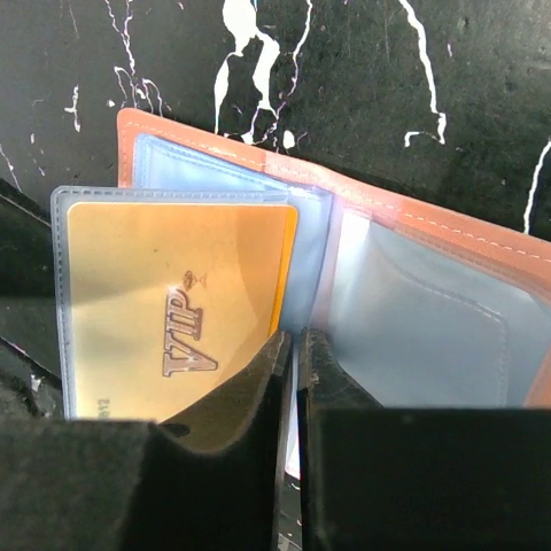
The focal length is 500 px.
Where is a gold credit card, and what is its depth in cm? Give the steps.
Position in the image: (178, 264)
Opposite edges: (71, 311), (279, 313)
Size in pixels = √((279 − 71)² + (313 − 311)²) = 208 px
Real size ≈ 5.3 cm
Depth = focal length × real size / size in pixels = 500 × 5.3 / 208 = 12.7 cm
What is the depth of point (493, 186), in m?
0.115
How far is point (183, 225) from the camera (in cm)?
11.3
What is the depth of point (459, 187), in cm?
11.9
